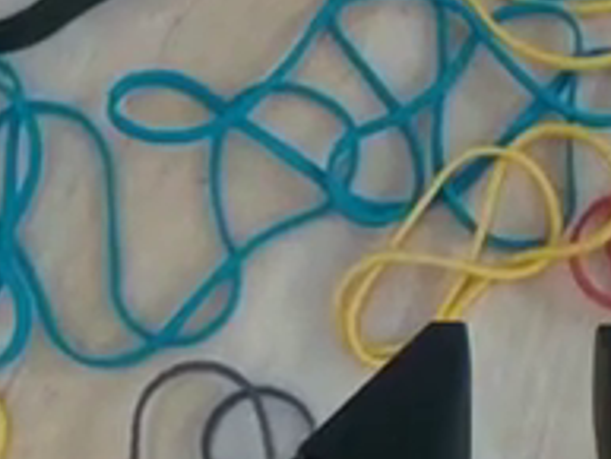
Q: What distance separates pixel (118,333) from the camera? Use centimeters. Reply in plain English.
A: It's 24.2 cm away.
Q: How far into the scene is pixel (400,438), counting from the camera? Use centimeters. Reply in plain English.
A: The depth is 7.7 cm.
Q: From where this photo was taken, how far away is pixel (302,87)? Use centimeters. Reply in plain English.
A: Looks like 25.3 cm.
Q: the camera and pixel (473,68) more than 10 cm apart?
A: yes
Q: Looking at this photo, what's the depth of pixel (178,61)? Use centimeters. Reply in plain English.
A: Depth: 25.9 cm.
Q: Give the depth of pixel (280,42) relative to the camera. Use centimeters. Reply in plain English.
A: It's 25.8 cm away.
